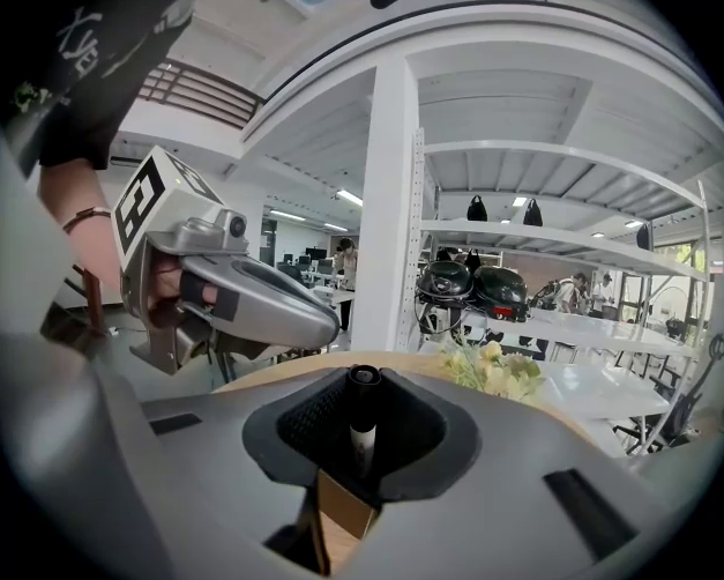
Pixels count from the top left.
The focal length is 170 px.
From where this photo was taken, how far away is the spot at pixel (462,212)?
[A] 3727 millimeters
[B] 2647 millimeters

A

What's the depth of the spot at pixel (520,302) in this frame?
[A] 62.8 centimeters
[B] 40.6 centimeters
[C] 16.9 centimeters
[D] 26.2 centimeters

A

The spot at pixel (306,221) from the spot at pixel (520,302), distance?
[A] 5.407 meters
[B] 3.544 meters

A

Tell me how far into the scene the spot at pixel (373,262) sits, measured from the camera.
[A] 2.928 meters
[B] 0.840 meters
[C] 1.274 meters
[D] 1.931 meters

B

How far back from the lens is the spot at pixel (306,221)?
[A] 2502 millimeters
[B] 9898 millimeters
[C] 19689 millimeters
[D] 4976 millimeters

D

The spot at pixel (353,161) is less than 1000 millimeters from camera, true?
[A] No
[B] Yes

A

